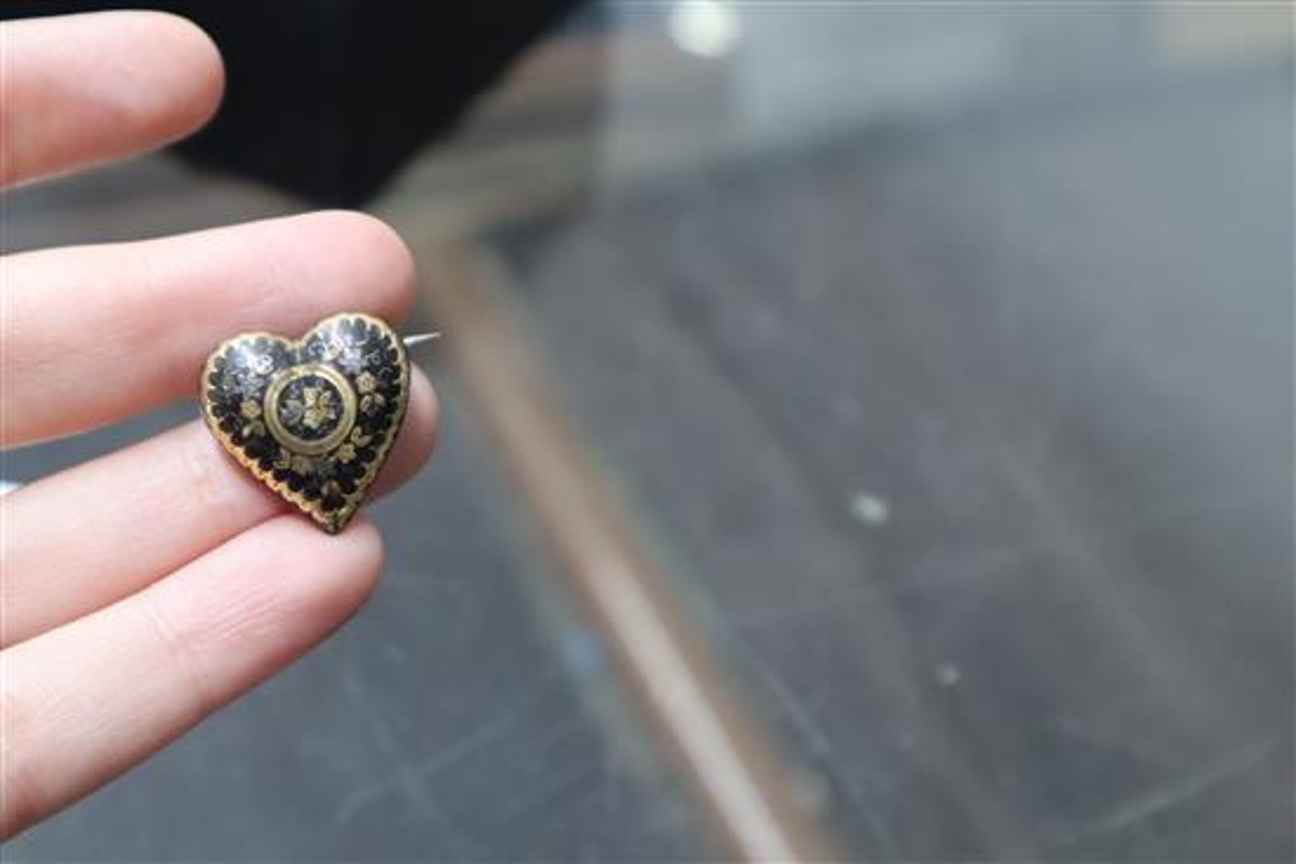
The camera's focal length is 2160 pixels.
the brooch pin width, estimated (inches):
0.8
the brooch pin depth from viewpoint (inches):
8.9
